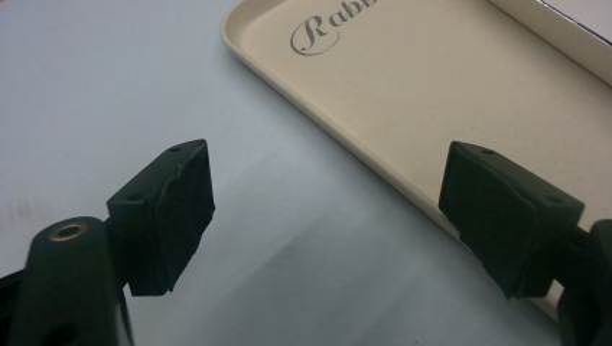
Operator: Does the surface at (440, 67) sit beyond the 6cm mark from the camera?
Robot: yes
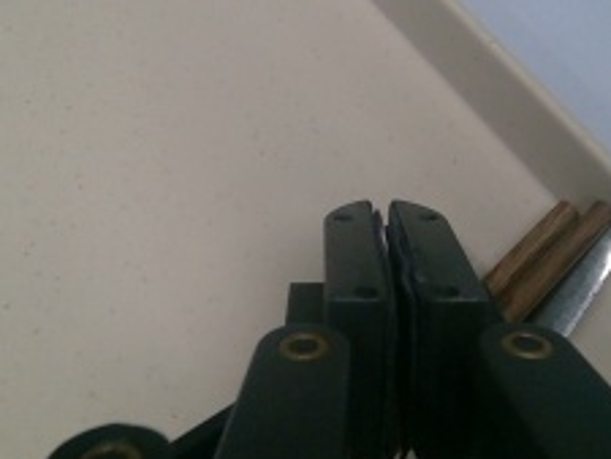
Operator: Does the surface at (609, 150) sit beyond the 6.5cm mark from the camera?
Robot: yes
